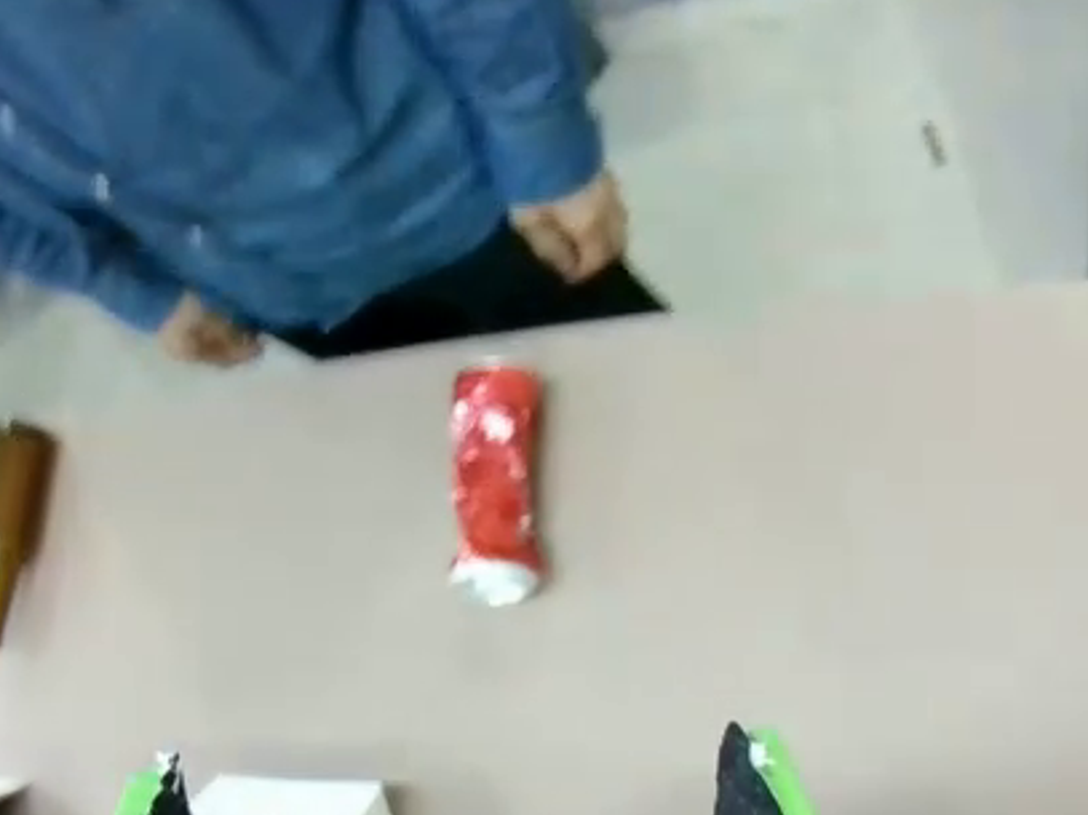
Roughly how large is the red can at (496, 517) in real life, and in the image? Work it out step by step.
Real size ≈ 13.2 cm
Edge pixels: (495, 367), (498, 604)
Size in pixels = √((498 - 495)² + (604 - 367)²) = 237 px
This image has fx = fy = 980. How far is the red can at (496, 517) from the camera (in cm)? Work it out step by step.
Depth = focal length · real size / size in pixels = 980 · 13.2 / 237 = 54.6 cm
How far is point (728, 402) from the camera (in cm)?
51.1
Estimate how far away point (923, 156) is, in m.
1.336
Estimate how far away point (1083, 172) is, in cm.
119.5
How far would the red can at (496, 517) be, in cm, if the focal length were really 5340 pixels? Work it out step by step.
Depth = focal length · real size / size in pixels = 5340 · 13.2 / 237 = 297.4 cm
